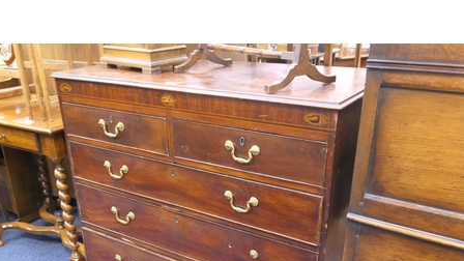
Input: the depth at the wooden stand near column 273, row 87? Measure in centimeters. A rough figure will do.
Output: 222 cm.
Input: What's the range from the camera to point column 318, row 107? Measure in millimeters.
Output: 2128 mm.
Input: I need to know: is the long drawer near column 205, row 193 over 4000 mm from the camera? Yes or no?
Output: No.
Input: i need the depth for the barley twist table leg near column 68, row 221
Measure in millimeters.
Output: 3190 mm.
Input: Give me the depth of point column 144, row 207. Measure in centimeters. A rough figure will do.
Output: 272 cm.
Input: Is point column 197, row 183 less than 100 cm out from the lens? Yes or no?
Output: No.
